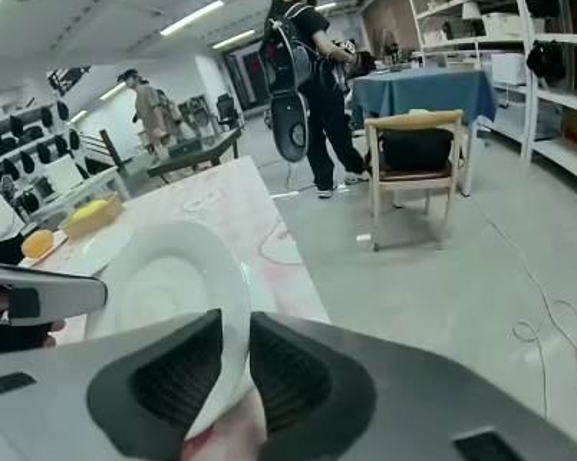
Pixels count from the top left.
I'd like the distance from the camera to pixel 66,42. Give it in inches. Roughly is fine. 53 in.
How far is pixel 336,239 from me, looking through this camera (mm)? 1357 mm.
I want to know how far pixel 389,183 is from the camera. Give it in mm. 936 mm.
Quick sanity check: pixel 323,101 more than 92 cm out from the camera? Yes.
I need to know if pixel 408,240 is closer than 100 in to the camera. Yes.
